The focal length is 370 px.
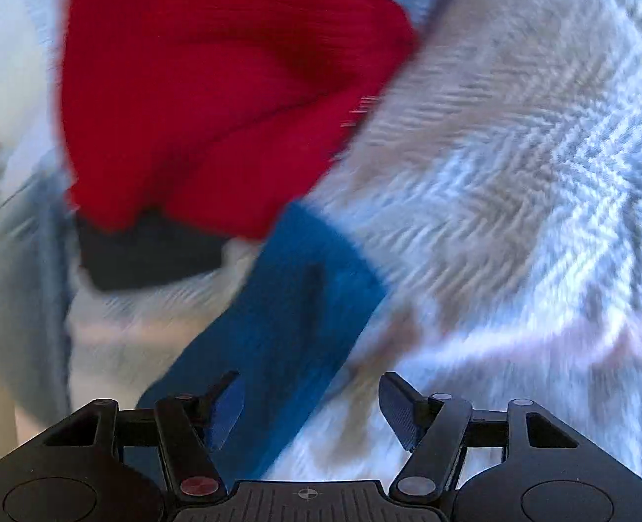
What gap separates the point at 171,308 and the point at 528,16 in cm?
33.6

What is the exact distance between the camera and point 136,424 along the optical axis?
78mm

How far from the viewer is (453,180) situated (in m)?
0.168

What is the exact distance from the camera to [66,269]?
1.487 ft

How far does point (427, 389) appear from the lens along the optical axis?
0.545ft

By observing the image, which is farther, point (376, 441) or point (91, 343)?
point (91, 343)

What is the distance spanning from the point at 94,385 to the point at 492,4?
55.1cm

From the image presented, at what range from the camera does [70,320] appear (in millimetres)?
450

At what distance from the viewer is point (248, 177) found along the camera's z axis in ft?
0.749

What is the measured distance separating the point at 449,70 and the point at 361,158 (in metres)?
0.070

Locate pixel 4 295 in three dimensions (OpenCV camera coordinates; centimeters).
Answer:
(-47.8, 3.9, 40.7)

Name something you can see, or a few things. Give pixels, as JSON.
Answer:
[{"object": "red garment", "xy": [219, 82]}]

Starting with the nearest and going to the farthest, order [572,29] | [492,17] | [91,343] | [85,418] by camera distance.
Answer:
[85,418]
[572,29]
[492,17]
[91,343]

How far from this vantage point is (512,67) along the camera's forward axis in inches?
5.80

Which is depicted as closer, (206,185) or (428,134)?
(428,134)

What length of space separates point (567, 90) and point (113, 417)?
0.210 meters

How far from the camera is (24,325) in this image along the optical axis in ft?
1.347

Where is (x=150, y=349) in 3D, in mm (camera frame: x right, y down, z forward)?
(-163, 82, 318)
